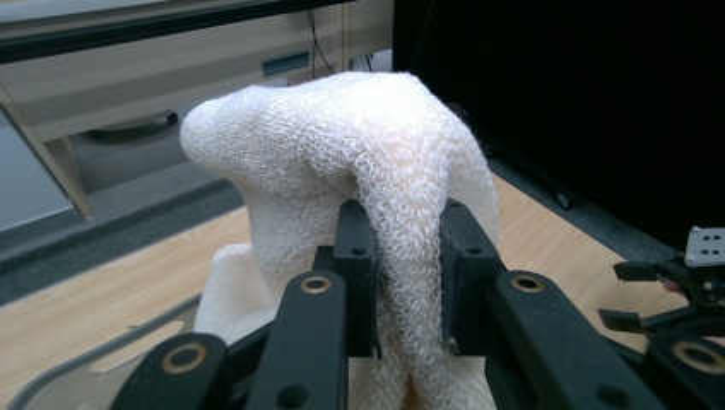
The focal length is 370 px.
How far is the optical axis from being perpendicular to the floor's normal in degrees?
40

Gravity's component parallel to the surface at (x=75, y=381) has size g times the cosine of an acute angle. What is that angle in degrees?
6

